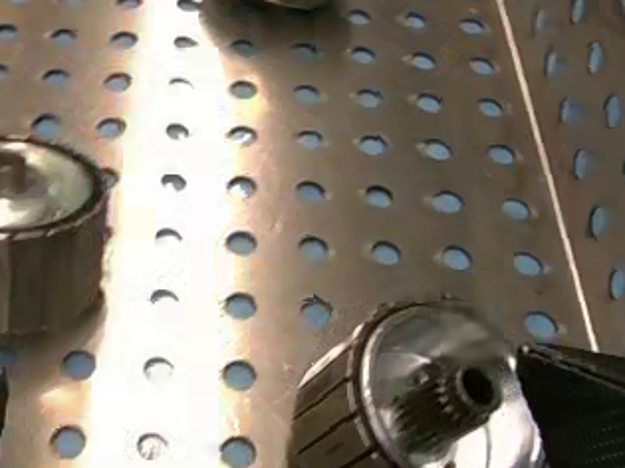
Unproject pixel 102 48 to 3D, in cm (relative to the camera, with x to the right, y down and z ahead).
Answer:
(-5.0, -4.4, 18.3)

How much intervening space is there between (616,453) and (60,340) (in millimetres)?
91

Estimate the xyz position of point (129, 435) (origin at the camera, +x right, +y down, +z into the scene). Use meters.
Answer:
(-0.031, 0.034, 0.128)

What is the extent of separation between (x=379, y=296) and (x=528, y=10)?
9.4 centimetres

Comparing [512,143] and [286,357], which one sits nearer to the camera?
[286,357]

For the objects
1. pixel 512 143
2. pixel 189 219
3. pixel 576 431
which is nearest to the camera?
pixel 576 431

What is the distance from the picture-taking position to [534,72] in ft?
0.65

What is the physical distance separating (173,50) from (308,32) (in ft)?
0.12

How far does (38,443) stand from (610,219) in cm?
11.5

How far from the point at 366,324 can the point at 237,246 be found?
0.04 meters

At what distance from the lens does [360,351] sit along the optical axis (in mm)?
116

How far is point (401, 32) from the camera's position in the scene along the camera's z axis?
0.21 metres

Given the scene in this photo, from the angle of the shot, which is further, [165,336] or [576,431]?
[165,336]

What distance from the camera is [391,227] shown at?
165 millimetres

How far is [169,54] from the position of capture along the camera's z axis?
18.6 cm

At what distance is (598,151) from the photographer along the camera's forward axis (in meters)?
0.17

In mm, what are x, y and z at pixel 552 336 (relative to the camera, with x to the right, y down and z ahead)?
(46, 20, 160)

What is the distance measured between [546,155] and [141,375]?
0.11 m

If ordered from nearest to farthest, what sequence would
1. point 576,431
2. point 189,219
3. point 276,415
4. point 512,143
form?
1. point 576,431
2. point 276,415
3. point 189,219
4. point 512,143

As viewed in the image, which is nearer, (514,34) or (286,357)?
(286,357)

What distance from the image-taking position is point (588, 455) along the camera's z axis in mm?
94

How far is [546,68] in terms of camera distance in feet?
0.63

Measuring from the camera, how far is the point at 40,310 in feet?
0.42
